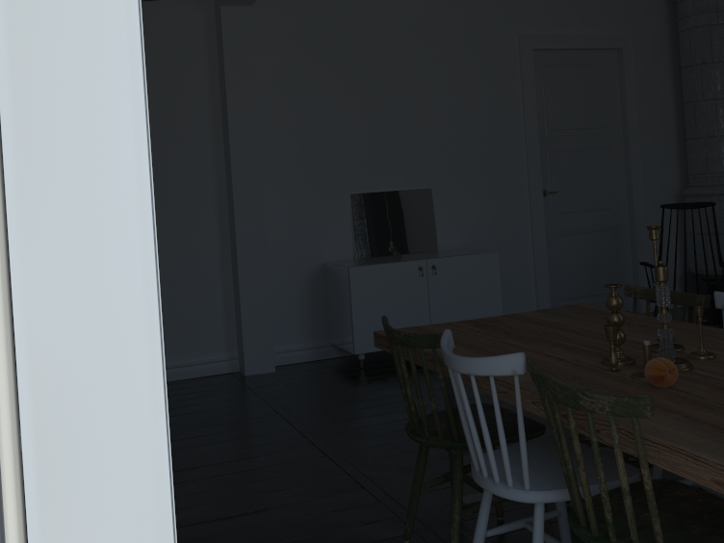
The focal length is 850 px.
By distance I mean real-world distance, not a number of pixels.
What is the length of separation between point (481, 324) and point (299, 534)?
1.08m

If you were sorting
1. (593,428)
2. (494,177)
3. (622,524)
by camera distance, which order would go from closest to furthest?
(593,428), (622,524), (494,177)

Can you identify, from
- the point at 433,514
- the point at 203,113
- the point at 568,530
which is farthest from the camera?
the point at 203,113

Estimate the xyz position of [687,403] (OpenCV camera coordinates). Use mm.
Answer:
(826, 332, 2210)

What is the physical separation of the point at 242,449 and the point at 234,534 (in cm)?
108

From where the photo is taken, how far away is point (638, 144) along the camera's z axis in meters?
7.47

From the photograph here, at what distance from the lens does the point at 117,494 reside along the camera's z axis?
30 cm

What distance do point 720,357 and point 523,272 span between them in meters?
4.49

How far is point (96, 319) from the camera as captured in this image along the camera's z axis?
289mm

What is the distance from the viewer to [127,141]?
0.94 feet

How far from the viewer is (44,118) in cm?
28

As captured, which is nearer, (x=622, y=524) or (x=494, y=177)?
(x=622, y=524)

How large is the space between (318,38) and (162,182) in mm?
1620

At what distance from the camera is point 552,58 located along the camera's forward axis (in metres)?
7.18

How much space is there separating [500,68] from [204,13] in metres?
2.49

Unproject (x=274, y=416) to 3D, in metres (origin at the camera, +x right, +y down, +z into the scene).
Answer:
(-0.51, 0.84, 5.06)

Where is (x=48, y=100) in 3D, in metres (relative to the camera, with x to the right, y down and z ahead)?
(-0.10, -0.06, 0.28)

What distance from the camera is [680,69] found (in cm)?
761

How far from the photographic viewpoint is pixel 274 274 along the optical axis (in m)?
6.38

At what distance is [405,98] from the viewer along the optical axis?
21.8ft

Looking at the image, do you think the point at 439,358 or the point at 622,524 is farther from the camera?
the point at 439,358

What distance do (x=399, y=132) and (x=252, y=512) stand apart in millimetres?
3754

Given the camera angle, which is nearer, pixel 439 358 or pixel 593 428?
pixel 593 428
